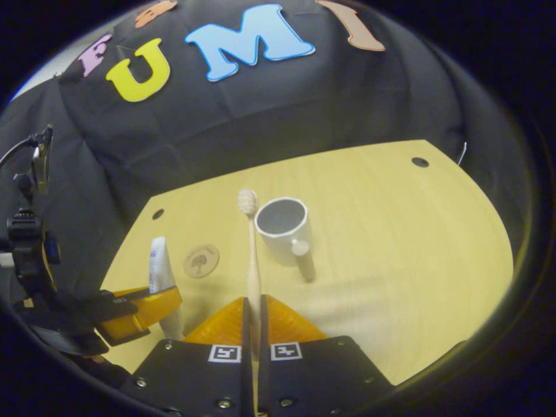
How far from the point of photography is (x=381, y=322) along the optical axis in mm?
182

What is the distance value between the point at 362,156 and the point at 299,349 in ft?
1.831

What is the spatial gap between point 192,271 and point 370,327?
34.1cm

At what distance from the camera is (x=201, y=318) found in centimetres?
24.9

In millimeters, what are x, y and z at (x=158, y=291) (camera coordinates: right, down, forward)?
(-132, 107, 159)

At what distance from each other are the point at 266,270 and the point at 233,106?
0.544 meters

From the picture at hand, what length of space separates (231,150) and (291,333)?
2.110 feet

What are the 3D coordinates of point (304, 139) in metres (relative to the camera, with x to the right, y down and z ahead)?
(0.093, -0.254, 0.567)

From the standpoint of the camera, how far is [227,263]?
335 mm

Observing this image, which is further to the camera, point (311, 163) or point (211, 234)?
point (311, 163)

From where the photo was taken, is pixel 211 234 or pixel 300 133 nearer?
pixel 211 234

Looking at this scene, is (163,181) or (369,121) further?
(163,181)

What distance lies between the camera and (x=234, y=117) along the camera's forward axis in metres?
0.530

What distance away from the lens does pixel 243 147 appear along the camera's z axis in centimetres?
60.9

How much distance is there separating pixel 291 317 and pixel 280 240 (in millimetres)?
148

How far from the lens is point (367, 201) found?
1.191 feet

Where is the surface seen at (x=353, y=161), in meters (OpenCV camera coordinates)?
(0.218, -0.152, 0.490)

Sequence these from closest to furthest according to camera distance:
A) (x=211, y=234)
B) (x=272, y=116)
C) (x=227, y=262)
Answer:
(x=227, y=262) → (x=211, y=234) → (x=272, y=116)

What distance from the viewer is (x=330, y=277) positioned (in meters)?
0.266

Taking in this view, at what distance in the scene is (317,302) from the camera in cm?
23.9

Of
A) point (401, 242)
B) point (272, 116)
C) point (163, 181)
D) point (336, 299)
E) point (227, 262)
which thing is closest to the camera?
point (336, 299)

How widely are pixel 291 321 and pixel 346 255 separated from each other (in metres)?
0.218

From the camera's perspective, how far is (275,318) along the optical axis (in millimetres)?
100
